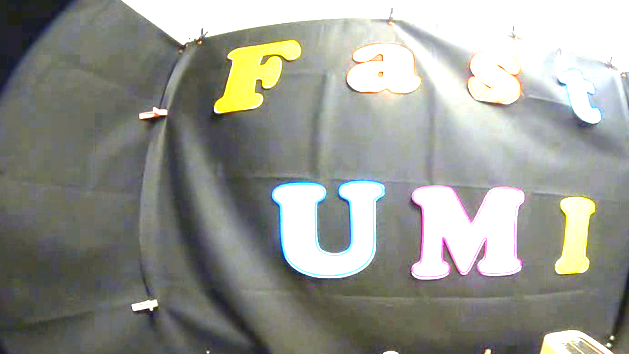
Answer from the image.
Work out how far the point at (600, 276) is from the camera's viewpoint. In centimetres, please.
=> I'd estimate 58.5 cm.
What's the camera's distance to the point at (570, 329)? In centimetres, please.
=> It's about 55.6 cm away.
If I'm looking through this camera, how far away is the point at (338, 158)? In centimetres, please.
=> 87.1 cm.
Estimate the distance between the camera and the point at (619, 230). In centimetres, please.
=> It's 60.5 cm away.
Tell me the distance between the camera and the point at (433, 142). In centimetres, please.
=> 82.4 cm.
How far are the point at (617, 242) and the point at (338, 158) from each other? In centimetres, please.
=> The distance is about 108.0 cm.
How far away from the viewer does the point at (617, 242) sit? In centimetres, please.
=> Close to 59.6 cm.
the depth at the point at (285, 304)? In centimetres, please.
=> I'd say 81.6 cm.
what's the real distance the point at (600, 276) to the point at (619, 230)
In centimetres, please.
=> It's about 22.6 cm.
